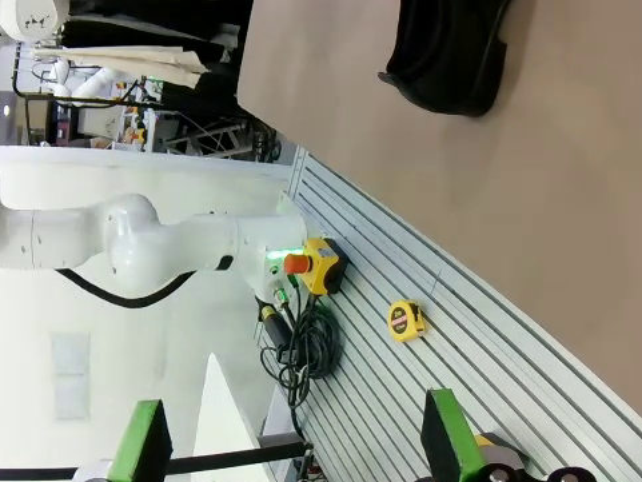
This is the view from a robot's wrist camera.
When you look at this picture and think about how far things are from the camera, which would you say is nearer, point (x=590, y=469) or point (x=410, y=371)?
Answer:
point (x=590, y=469)
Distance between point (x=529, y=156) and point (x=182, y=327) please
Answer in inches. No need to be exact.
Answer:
81
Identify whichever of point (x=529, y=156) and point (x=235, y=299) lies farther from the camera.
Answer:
point (x=235, y=299)
